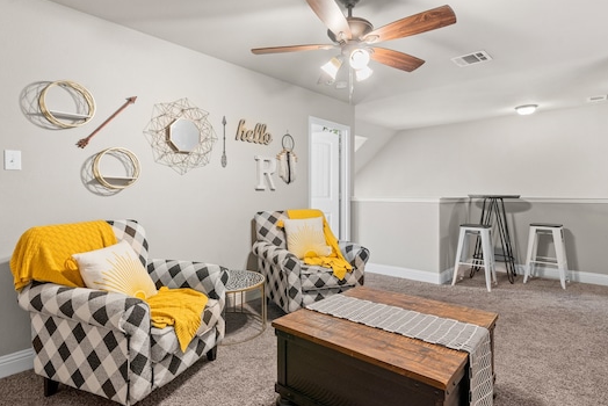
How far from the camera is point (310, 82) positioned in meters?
3.90

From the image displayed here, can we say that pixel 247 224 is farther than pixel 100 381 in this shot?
Yes

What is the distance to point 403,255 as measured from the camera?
14.9ft

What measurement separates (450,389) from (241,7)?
7.84 feet

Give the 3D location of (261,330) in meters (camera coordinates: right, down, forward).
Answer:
(-0.32, 0.97, 2.76)

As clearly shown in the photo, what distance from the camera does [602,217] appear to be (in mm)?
4284

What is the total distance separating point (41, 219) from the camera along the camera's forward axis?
2220 mm

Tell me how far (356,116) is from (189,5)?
3.52 meters

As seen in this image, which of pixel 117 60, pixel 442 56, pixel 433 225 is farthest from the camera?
pixel 433 225

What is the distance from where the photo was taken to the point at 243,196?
3467 mm

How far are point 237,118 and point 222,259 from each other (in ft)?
4.30

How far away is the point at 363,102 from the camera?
4729mm

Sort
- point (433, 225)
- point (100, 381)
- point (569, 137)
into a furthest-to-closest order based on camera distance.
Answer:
point (569, 137) > point (433, 225) > point (100, 381)

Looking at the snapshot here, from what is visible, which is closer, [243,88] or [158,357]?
[158,357]

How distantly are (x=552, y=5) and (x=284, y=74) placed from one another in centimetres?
221

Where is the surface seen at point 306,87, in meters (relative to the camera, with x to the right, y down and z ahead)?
(0.03, -1.30, 4.08)

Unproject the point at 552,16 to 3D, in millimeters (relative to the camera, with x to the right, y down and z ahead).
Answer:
(1702, -1273, 2490)

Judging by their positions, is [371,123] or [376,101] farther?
[371,123]

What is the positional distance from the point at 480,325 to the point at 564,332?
1.63 metres

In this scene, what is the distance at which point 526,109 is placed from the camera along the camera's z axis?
4.85m

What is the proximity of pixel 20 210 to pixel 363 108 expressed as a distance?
13.4 feet

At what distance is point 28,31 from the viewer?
2.15 m

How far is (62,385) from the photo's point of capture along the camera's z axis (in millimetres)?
1968
